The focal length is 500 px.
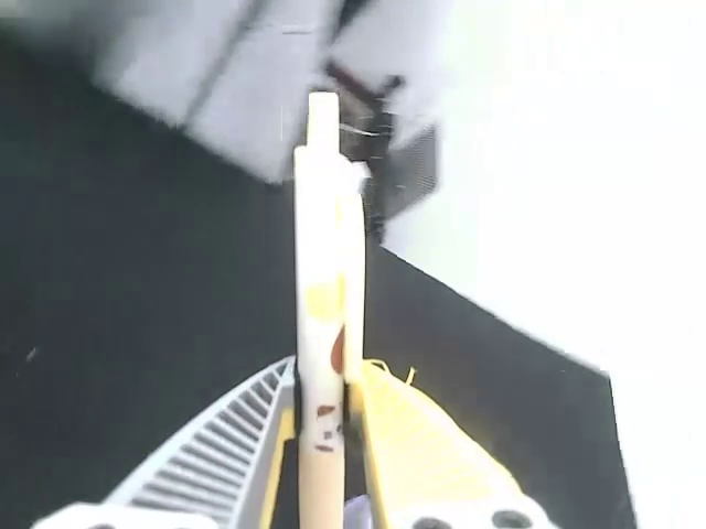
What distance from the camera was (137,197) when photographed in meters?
0.411

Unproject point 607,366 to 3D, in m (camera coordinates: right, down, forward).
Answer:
(0.366, 0.149, 0.693)

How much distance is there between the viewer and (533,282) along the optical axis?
0.820 m

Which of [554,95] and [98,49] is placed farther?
[554,95]

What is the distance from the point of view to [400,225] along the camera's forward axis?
111.2 cm

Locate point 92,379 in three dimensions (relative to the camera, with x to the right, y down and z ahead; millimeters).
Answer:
(-164, 80, 332)

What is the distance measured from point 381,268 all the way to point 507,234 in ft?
1.401

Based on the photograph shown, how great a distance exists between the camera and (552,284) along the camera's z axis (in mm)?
793

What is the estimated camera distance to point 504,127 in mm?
958

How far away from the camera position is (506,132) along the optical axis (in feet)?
3.113

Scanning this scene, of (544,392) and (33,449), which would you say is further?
(544,392)

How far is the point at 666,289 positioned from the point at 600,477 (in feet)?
0.839

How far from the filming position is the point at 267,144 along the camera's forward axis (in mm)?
527

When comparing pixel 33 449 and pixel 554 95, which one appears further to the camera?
pixel 554 95

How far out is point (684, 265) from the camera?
64.5 centimetres

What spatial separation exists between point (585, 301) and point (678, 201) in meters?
0.182

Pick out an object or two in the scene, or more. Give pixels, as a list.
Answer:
- pen [322,332]

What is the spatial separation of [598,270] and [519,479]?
36.2 centimetres
